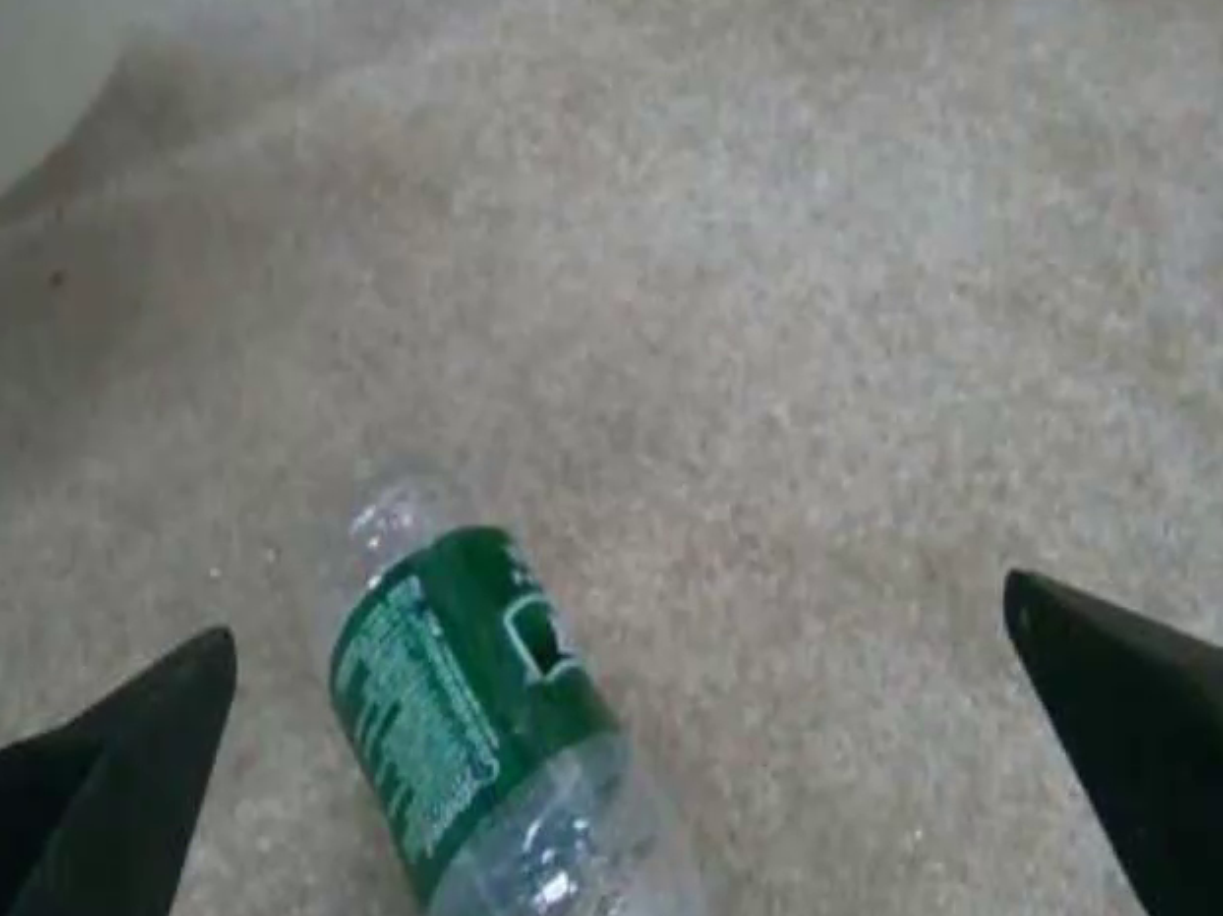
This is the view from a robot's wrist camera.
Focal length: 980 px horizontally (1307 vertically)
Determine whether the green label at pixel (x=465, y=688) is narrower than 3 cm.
No.
